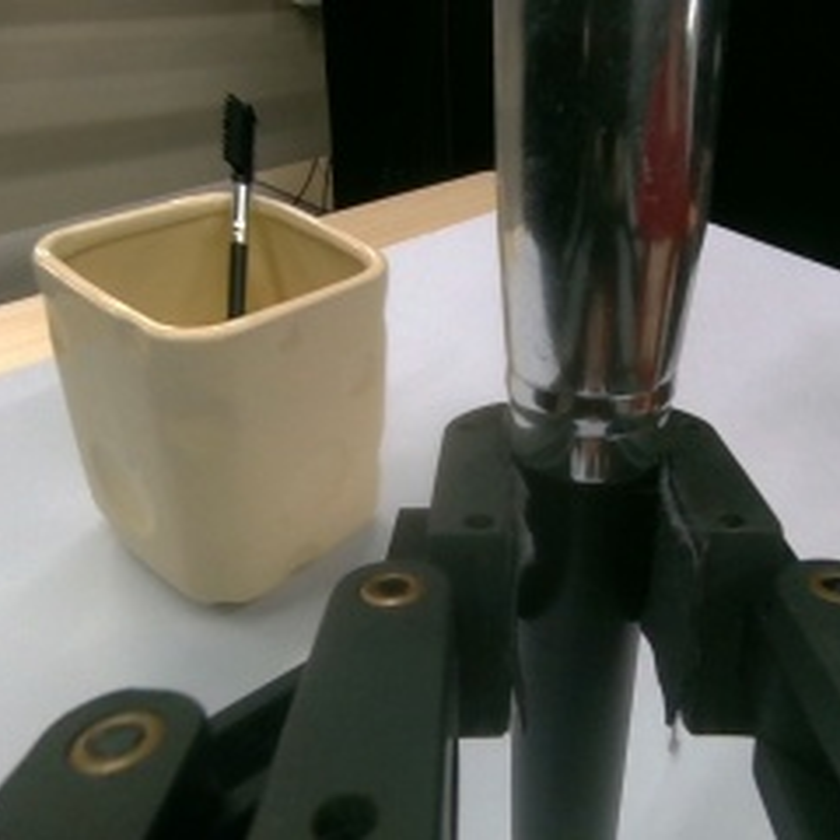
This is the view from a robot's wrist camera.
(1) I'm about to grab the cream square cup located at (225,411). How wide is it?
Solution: Around 9.8 cm.
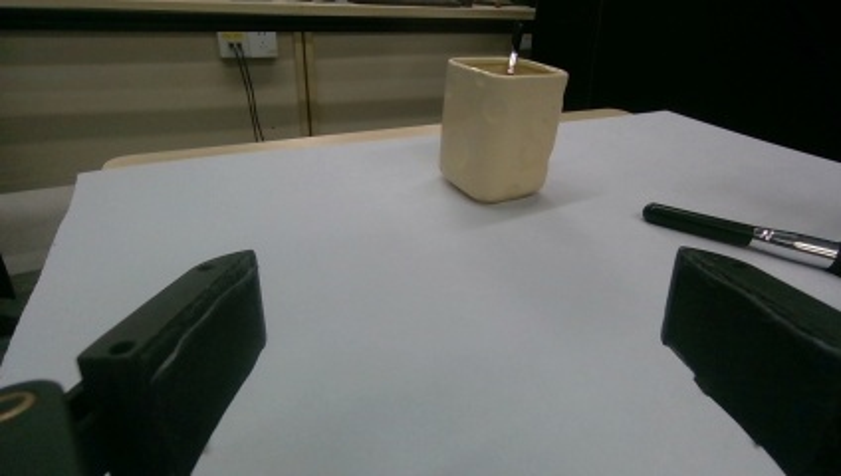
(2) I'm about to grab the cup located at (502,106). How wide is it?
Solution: Around 9.4 cm.
